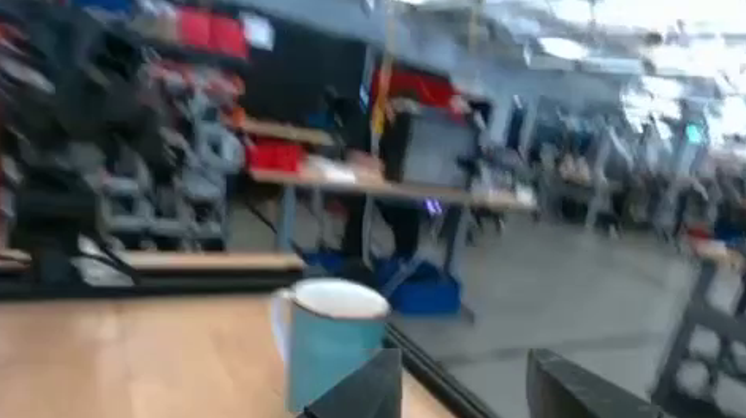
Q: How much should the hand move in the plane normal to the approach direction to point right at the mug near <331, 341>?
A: Left 86 millimetres / down 160 millimetres
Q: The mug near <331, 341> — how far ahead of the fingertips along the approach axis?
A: 322 millimetres
